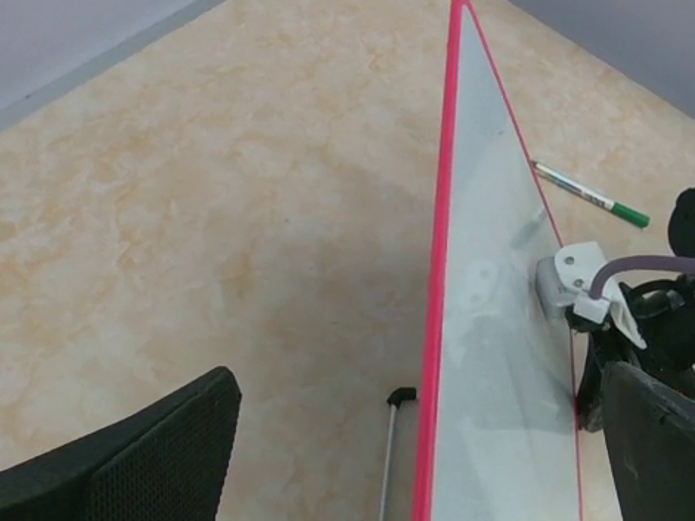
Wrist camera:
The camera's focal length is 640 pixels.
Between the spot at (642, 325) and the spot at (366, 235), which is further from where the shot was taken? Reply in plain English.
Between the spot at (366, 235) and the spot at (642, 325), the object deeper in the scene is the spot at (366, 235).
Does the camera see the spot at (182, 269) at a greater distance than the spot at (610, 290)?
Yes
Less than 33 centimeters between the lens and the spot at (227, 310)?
No
